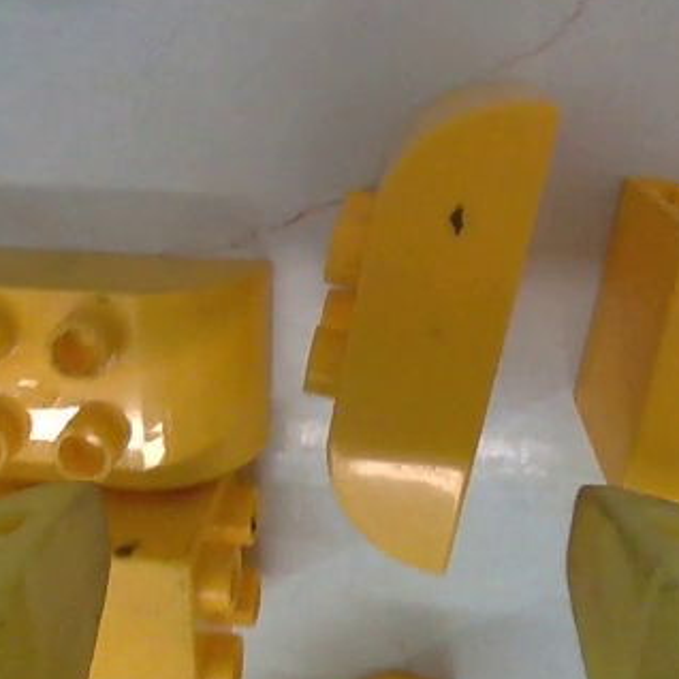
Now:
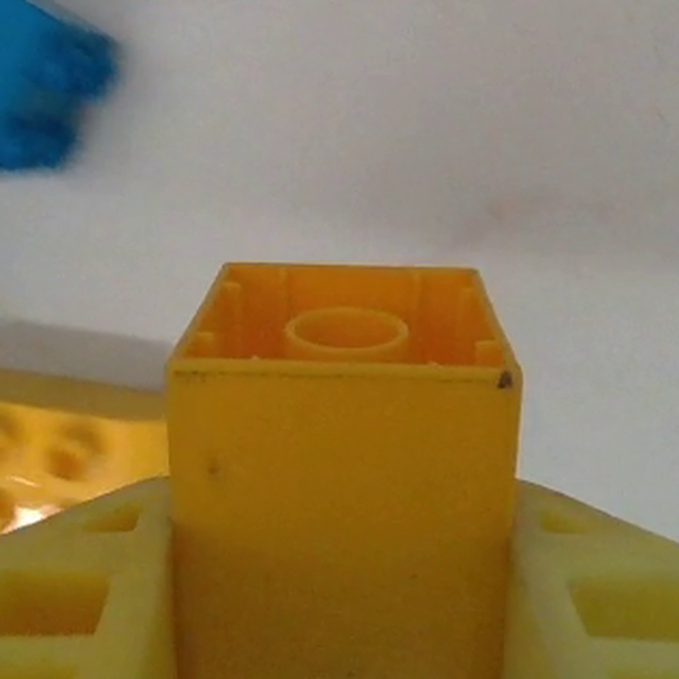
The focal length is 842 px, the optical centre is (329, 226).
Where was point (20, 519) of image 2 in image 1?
[35, 426]
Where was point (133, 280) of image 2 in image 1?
[137, 119]
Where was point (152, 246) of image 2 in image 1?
[157, 71]
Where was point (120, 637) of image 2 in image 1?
on the gripper
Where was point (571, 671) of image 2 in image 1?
on the gripper
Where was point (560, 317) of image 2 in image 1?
out of view
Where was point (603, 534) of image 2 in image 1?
on the gripper
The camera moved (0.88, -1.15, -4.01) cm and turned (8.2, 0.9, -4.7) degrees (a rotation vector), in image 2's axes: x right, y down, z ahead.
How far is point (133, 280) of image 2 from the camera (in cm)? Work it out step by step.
Same point in image 1: (137, 119)
Lens distortion: small
With the camera's turn undone = (137, 119) rotated by (-8.2, -0.9, 4.7) degrees = (129, 224)
Disparity in y = 224 - 280 = -56 px
Pixels from centre = 224 - 226 = -2 px
Depth = (focal length · move down - pixels from centre · move ahead) / disparity = (842 · (-1.15) - (-2) · (-4.01)) / (-56) = (-968.3 - 8.02) / (-56) = -976.32 / (-56) = 17.4 cm
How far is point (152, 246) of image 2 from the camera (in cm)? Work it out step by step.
Same point in image 1: (157, 71)
Lens distortion: small
With the camera's turn undone = (157, 71) rotated by (-8.2, -0.9, 4.7) degrees = (154, 179)
Disparity in y = 179 - 246 = -67 px
Pixels from centre = 179 - 226 = -47 px
Depth = (focal length · move down - pixels from centre · move ahead) / disparity = (842 · (-1.15) - (-47) · (-4.01)) / (-67) = (-968.3 - 188.47) / (-67) = -1156.77 / (-67) = 17.3 cm
